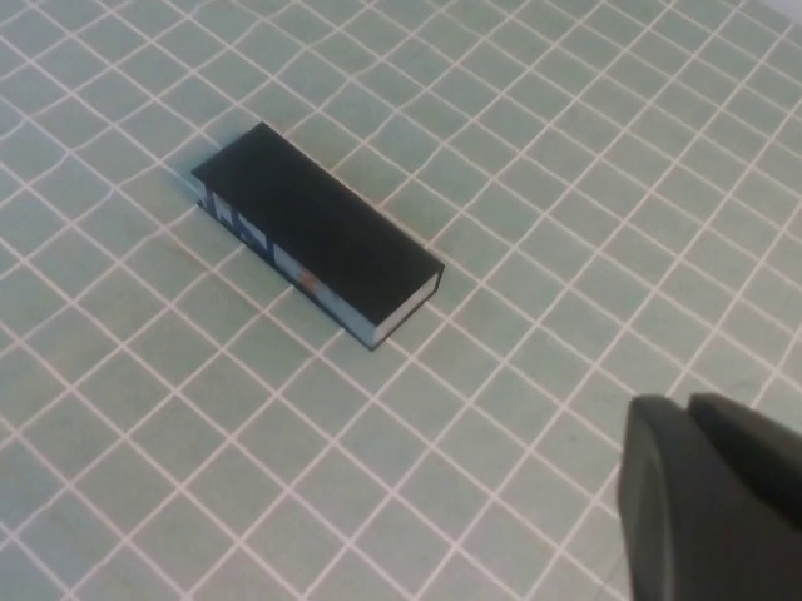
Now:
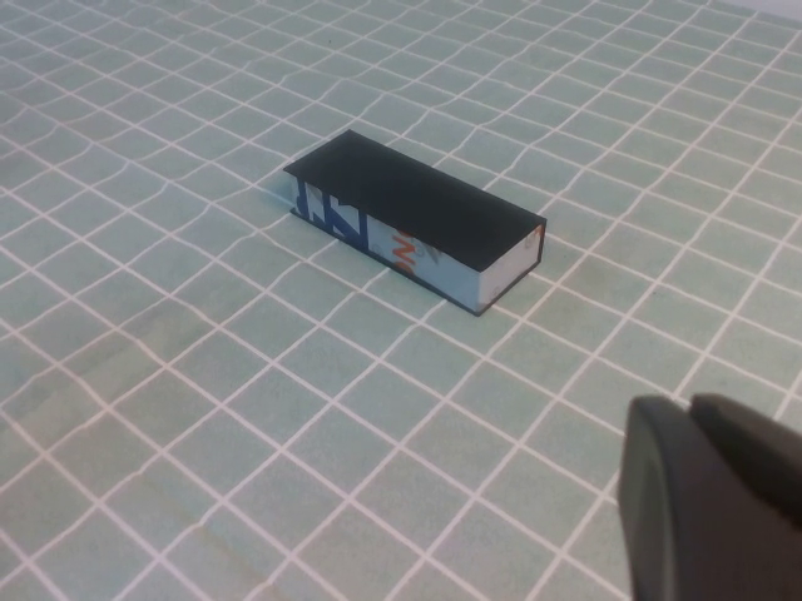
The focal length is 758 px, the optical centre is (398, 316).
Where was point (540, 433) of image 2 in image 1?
[412, 482]
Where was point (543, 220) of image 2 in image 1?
[440, 267]
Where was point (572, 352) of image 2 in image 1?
[450, 397]
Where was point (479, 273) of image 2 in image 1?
[374, 326]
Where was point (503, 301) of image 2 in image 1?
[396, 334]
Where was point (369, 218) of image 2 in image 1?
[274, 242]
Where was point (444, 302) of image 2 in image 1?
[342, 331]
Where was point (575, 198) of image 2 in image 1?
[479, 215]
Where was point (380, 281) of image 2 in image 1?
[284, 300]
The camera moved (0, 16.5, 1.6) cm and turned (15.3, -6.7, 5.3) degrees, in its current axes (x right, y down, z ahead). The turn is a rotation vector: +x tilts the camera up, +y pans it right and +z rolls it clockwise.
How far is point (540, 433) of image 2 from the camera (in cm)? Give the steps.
In image 1: (412, 482)
Lens distortion: small
Corrected for the turn = (412, 482) rotated by (-15.3, 6.7, -5.3) degrees = (535, 710)
Shift in y = 710 − 433 = 277 px
Pixels from centre = 710 − 316 = 394 px
Depth = (focal length × move down − pixels from centre × move ahead) ÷ shift = (758 × 16.5 − 394 × 1.6) ÷ 277 = (12507 − 630.4) ÷ 277 = 11876.6 ÷ 277 = 42.9 cm
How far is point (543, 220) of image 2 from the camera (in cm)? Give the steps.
In image 1: (440, 267)
Lens distortion: small
Corrected for the turn = (440, 267) rotated by (-15.3, 6.7, -5.3) degrees = (537, 464)
Shift in y = 464 − 220 = 244 px
Pixels from centre = 464 − 316 = 148 px
Depth = (focal length × move down − pixels from centre × move ahead) ÷ shift = (758 × 16.5 − 148 × 1.6) ÷ 244 = (12507 − 236.8) ÷ 244 = 12270.2 ÷ 244 = 50.3 cm
